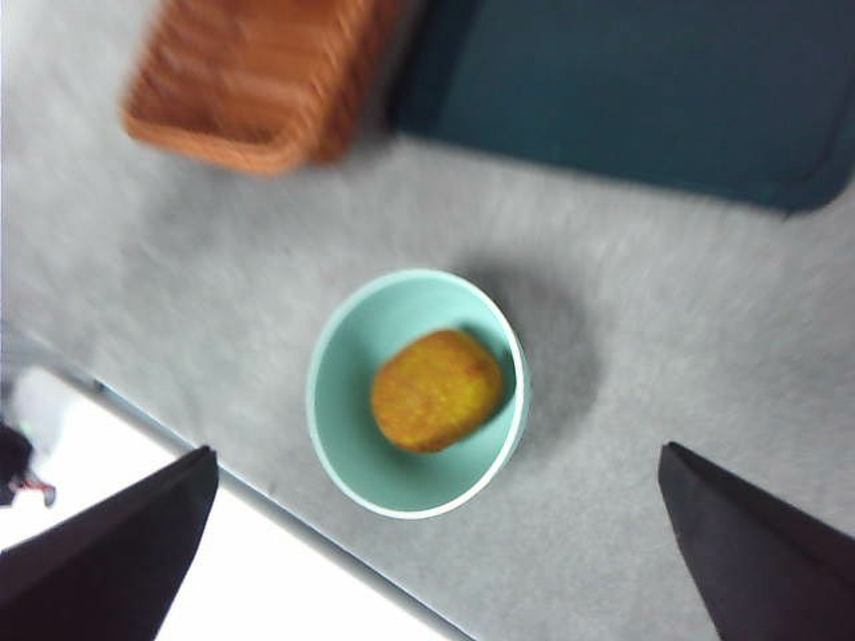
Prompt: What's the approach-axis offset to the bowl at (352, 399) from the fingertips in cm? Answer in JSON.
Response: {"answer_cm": 19.3}

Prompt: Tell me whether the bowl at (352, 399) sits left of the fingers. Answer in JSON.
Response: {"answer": true}

